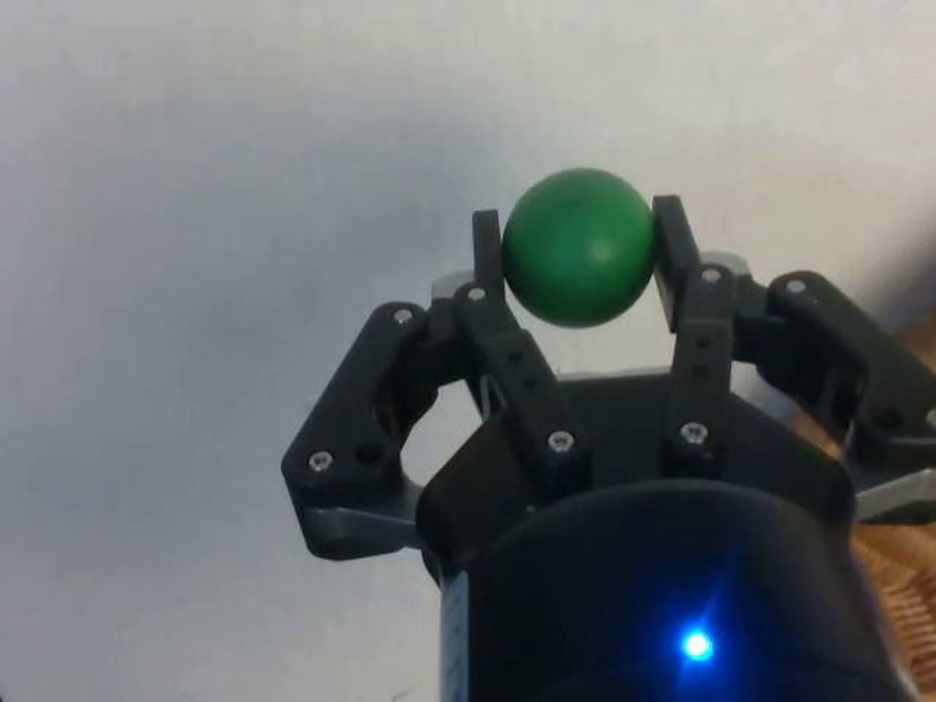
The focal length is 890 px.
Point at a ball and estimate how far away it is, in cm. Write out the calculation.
Location: (579, 246)
Opposite edges: (578, 168), (578, 326)
Apparent size = 326 - 168 = 158 px
Actual size ~ 3.6 cm
Depth = focal length * actual size / apparent size = 890 * 3.6 / 158 = 20.3 cm
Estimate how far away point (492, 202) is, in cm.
35.1
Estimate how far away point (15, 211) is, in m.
0.345
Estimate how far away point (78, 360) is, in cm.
38.6
